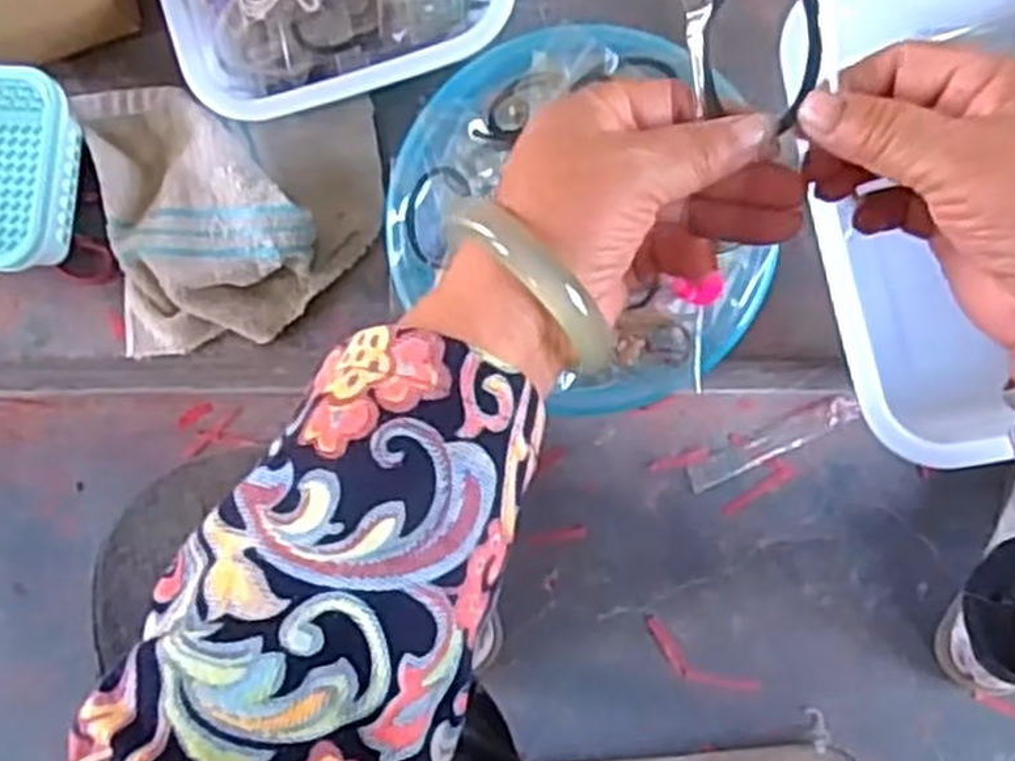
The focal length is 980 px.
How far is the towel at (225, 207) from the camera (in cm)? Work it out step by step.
Edges: (104, 215), (382, 215)
Real size: about 18.2 cm
Size in pixels = 382 - 104 = 278 px
Depth = focal length * real size / size in pixels = 980 * 18.2 / 278 = 64.2 cm
